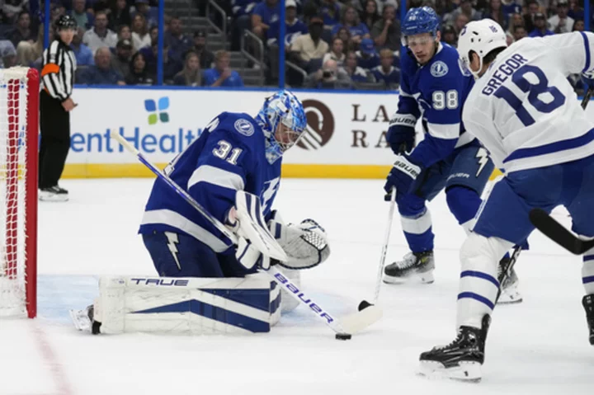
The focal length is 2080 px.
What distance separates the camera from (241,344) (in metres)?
6.48

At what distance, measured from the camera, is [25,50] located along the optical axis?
56.3ft

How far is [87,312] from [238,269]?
2.22 feet

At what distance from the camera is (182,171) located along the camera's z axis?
6980 mm

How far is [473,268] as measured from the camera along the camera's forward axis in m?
5.78

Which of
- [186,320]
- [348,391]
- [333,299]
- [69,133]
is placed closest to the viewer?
[348,391]

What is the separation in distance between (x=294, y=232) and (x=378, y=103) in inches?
440

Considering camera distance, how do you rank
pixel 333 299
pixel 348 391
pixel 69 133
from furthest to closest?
1. pixel 69 133
2. pixel 333 299
3. pixel 348 391

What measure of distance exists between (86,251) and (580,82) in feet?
34.3

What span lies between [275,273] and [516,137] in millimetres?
1207

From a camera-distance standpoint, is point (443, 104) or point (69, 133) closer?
point (443, 104)

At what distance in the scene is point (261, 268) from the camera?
689 centimetres

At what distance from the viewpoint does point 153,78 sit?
18000 mm

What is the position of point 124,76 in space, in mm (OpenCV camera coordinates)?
(-1472, -1033, 17703)

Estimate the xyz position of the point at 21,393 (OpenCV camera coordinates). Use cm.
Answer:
(-70, 49, 524)

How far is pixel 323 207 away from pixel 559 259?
13.0 ft

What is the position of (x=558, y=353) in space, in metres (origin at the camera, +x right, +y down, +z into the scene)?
(0.82, 0.49, 6.54)

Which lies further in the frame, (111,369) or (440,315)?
(440,315)

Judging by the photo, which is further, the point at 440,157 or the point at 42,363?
the point at 440,157

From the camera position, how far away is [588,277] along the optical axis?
21.3ft

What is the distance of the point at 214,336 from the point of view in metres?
6.65

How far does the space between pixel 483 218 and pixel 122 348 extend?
1.20 metres

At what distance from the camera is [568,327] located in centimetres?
732
